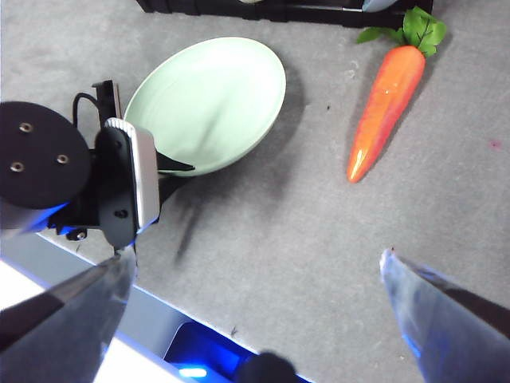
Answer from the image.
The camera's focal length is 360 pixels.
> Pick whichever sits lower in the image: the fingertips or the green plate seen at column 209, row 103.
the fingertips
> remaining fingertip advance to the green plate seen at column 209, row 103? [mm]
around 320 mm
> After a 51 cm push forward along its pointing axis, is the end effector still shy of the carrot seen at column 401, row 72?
no
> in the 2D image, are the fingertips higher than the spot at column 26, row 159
no
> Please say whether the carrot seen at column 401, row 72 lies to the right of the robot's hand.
yes
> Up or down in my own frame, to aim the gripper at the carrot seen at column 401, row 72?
up
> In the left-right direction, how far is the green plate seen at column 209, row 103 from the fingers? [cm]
left by 6.0 cm
